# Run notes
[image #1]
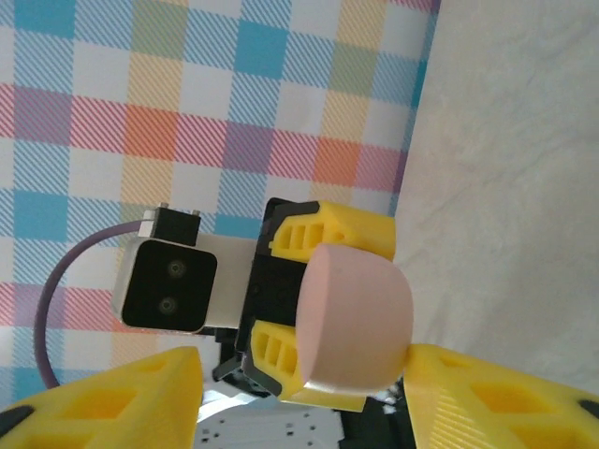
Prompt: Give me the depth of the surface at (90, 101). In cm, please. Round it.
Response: approx. 63 centimetres

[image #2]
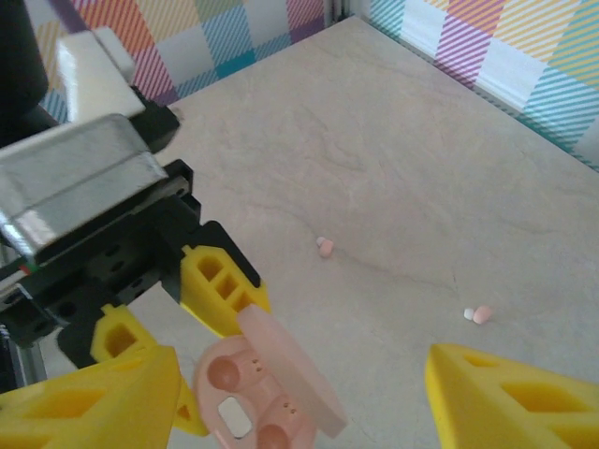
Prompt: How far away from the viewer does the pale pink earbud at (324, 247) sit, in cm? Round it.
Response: approx. 45 centimetres

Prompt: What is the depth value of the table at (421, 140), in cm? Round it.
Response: approx. 54 centimetres

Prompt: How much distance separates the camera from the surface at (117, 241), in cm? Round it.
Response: approx. 15 centimetres

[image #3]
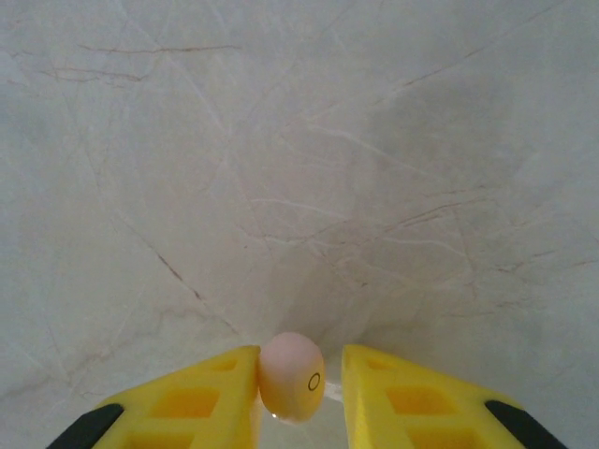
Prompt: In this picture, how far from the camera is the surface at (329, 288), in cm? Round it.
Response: approx. 9 centimetres

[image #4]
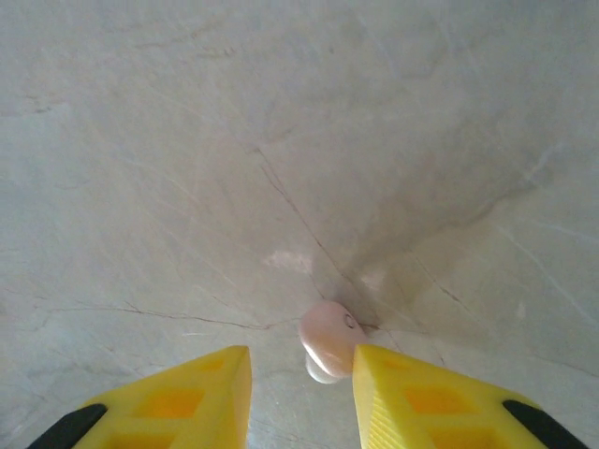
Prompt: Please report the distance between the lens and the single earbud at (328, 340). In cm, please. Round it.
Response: approx. 10 centimetres

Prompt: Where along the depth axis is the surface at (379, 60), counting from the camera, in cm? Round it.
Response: approx. 7 centimetres

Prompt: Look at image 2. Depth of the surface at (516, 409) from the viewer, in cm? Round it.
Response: approx. 6 centimetres

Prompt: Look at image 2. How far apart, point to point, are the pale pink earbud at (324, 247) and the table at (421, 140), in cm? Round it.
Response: approx. 23 centimetres

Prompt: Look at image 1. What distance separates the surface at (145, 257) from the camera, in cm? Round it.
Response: approx. 17 centimetres

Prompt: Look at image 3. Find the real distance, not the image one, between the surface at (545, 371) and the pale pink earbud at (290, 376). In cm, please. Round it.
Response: approx. 6 centimetres

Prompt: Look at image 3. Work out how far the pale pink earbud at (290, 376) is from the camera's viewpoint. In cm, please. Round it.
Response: approx. 8 centimetres

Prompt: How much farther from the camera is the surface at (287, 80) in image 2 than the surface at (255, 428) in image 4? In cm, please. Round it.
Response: 49 centimetres

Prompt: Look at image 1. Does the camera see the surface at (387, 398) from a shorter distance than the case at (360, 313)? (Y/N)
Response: N

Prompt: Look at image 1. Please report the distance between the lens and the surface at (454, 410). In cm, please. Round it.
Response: approx. 6 centimetres

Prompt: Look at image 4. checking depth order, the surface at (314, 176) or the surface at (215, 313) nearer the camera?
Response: the surface at (314, 176)

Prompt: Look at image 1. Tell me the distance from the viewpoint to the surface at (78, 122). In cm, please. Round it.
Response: approx. 63 centimetres

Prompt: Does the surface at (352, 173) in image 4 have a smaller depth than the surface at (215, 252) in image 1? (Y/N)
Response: Y

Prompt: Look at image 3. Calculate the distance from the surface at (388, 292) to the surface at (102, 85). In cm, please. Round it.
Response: approx. 9 centimetres

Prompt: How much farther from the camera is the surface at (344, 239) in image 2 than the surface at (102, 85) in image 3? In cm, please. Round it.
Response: 37 centimetres

